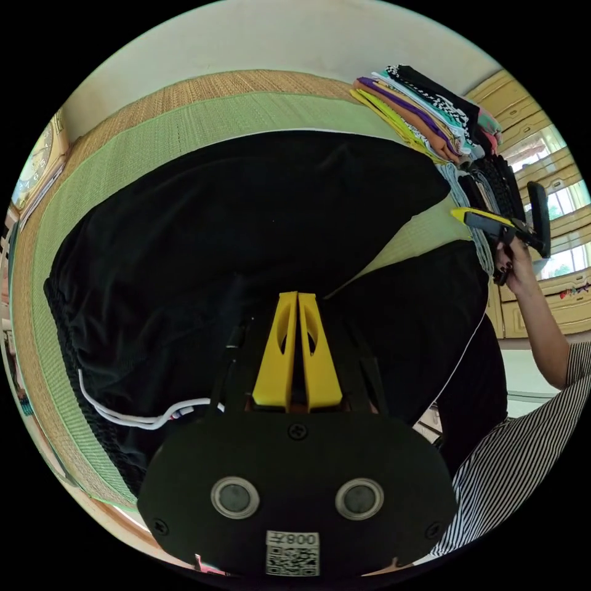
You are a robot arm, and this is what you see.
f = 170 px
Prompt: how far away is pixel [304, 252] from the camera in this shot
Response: I'd estimate 0.210 metres.

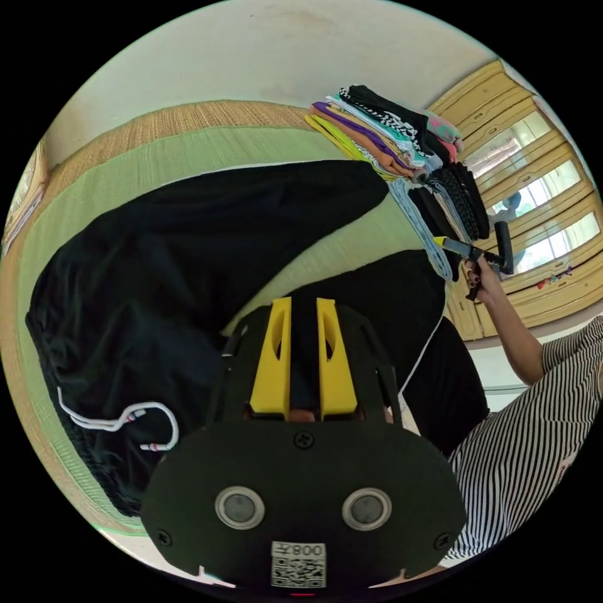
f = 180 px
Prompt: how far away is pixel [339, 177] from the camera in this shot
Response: I'd estimate 0.408 metres.

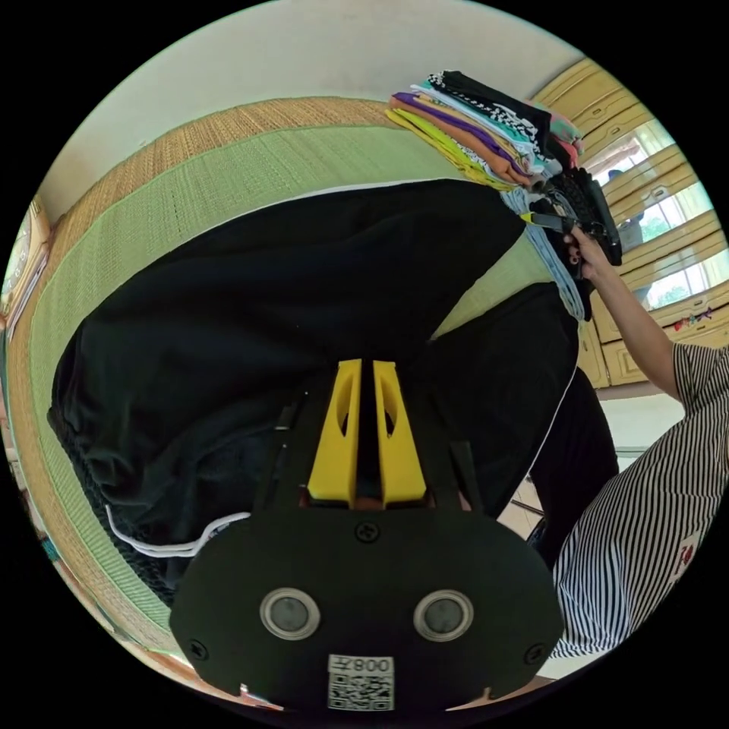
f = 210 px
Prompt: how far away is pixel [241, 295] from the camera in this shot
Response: I'd estimate 0.196 metres.

